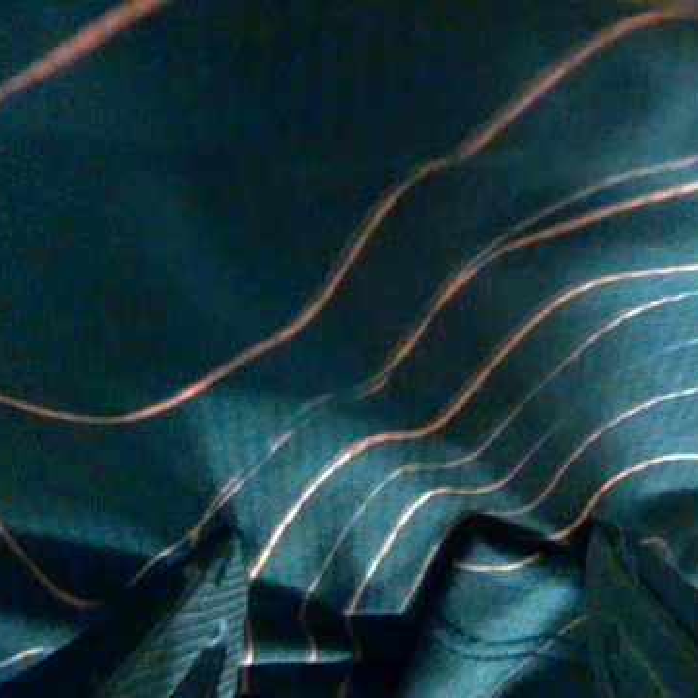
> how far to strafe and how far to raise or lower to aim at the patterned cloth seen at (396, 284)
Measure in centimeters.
0.1 cm left and 4.8 cm up
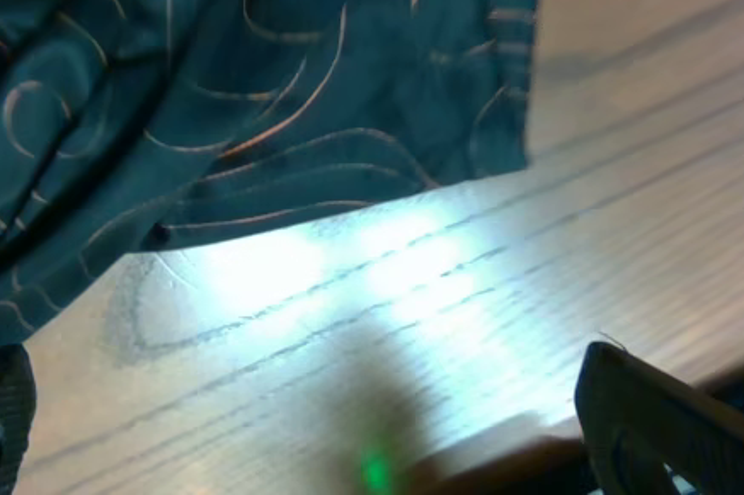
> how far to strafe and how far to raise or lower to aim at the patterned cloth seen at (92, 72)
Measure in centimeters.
5.8 cm left and 3.7 cm up
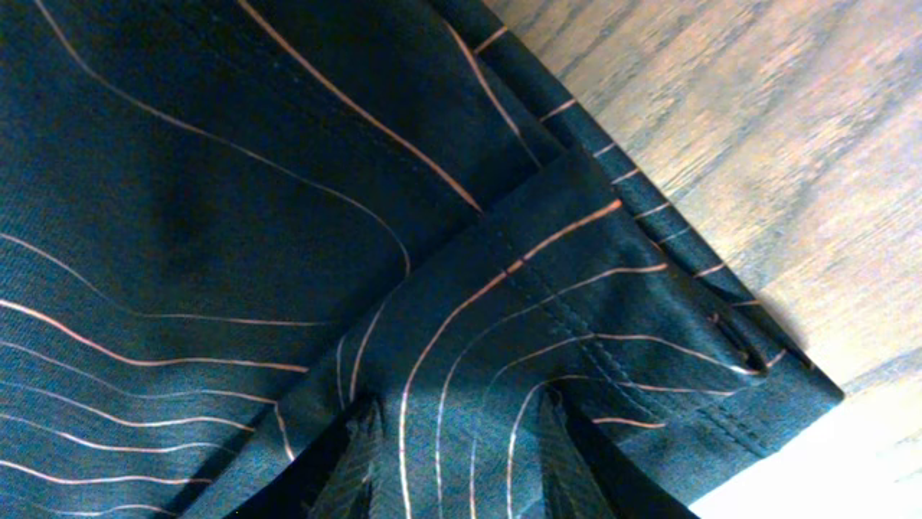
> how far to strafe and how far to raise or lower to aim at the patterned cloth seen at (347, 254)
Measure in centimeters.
2.0 cm left and 3.5 cm up
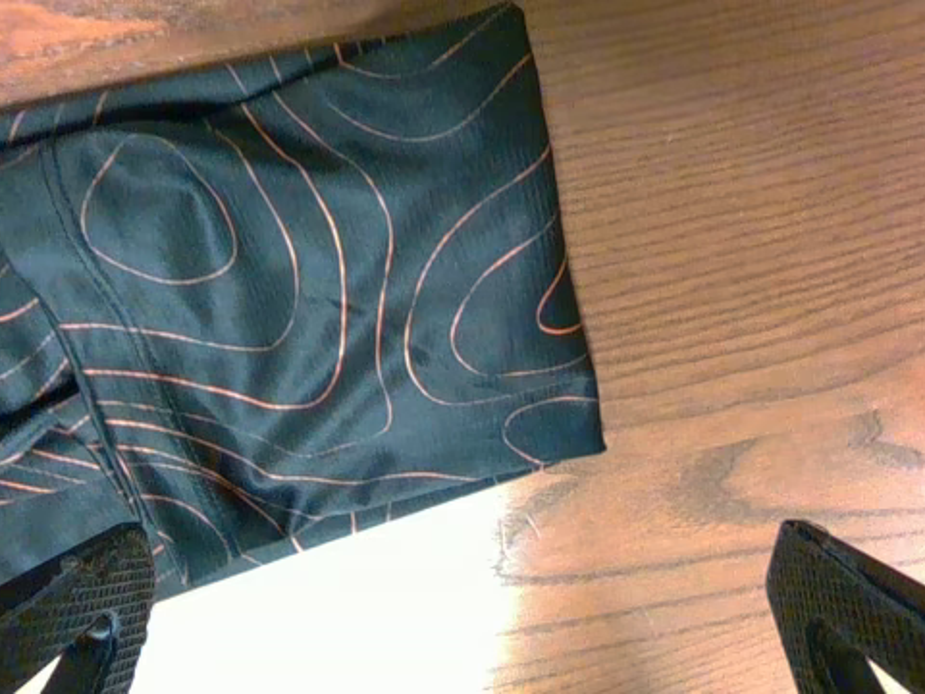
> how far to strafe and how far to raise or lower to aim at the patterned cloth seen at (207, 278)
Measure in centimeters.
7.5 cm left and 1.1 cm up
